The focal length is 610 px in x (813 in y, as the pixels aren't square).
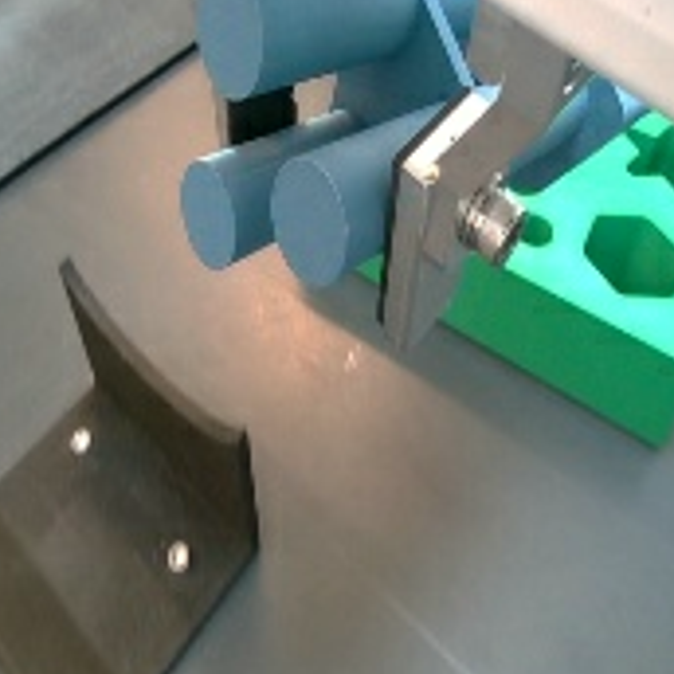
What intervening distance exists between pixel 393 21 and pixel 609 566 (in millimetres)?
238

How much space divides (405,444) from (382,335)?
0.192 feet

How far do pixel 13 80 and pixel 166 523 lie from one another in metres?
0.293

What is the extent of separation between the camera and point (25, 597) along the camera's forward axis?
0.847 feet

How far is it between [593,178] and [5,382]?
35.1 cm

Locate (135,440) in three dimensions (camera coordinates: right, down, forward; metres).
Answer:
(-0.106, 0.041, 0.314)

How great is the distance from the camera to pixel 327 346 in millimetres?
359

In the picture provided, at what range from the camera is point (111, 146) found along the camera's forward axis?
0.451 metres

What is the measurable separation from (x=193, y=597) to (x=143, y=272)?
0.575 feet

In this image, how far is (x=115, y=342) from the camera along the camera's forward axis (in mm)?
280

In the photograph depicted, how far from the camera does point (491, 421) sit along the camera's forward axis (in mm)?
335

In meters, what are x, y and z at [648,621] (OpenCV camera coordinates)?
(0.141, 0.097, 0.282)

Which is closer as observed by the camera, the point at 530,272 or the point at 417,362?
the point at 530,272

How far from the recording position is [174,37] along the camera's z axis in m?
0.507

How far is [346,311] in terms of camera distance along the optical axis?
14.70 inches

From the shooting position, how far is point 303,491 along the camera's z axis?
311 mm

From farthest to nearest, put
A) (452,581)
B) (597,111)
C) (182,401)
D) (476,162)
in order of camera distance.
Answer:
(452,581), (182,401), (597,111), (476,162)

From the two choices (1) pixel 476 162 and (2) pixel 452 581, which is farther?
(2) pixel 452 581

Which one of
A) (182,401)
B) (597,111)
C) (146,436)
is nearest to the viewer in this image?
(597,111)

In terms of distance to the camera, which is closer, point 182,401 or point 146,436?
point 182,401

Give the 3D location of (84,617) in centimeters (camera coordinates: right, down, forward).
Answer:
(-11.4, 9.5, 26.7)

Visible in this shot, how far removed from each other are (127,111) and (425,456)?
31.7 centimetres

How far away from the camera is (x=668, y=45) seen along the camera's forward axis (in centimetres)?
6.5
